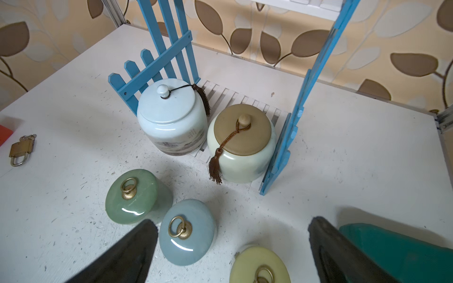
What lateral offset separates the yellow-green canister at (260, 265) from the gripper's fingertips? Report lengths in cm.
3.8 to the right
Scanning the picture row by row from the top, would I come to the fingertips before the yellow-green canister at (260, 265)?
yes
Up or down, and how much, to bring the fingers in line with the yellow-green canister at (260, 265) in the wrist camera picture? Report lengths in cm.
14.3 down
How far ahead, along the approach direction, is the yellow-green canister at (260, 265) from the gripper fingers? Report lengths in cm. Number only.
5.4
